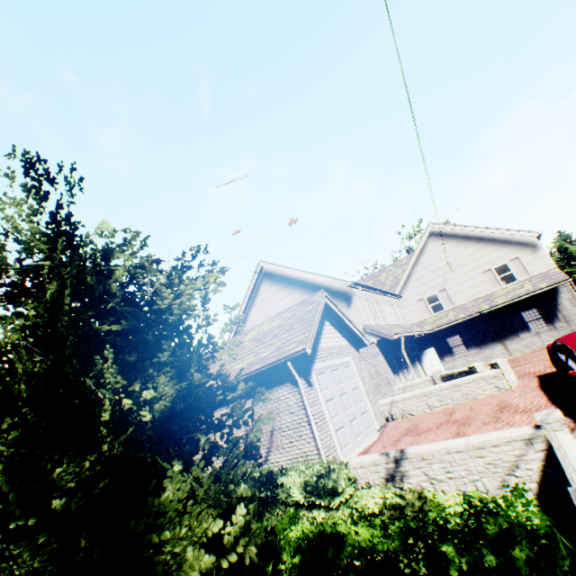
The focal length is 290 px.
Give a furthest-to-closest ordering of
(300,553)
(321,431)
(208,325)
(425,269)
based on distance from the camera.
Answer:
(425,269) → (321,431) → (300,553) → (208,325)

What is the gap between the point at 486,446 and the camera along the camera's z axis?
6246mm

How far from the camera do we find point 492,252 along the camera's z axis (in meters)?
21.1

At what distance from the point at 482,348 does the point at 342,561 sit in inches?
844

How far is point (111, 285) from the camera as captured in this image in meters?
3.01

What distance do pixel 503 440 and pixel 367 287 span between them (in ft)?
40.1

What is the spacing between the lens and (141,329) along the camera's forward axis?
3393 millimetres

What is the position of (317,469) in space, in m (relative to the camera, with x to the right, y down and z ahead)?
(0.78, 4.85, 7.70)

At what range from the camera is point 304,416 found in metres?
8.97

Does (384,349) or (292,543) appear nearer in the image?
(292,543)

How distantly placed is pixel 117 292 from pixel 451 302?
24.1m

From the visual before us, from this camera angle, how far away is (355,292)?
16797 mm

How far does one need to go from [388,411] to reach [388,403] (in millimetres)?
334

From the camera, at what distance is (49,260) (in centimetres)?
307

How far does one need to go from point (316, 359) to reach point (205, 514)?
328 inches

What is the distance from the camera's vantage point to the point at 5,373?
212 cm

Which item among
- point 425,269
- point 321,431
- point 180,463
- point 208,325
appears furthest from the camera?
point 425,269

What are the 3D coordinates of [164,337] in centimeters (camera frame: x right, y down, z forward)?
(-144, 57, 335)

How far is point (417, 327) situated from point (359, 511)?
789 inches

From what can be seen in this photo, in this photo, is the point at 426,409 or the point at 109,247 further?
the point at 426,409

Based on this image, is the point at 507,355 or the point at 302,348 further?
the point at 507,355

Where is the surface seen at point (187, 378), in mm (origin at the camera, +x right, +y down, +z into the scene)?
(-855, 770, 2453)

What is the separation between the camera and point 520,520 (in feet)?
11.2
